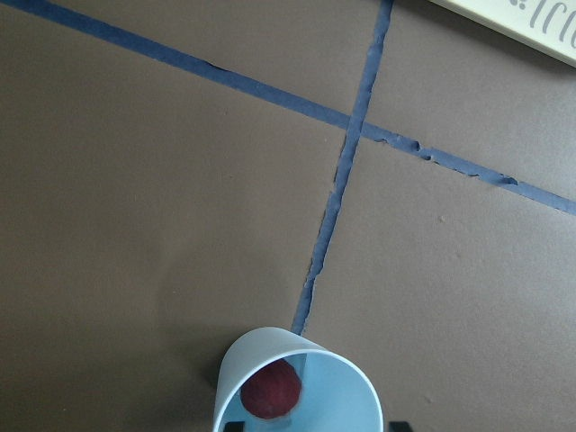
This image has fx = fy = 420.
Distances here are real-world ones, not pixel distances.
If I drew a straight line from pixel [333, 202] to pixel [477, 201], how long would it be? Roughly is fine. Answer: 11 cm
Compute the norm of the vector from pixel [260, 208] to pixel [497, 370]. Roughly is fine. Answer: 21 cm
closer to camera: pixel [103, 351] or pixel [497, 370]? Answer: Pixel [103, 351]
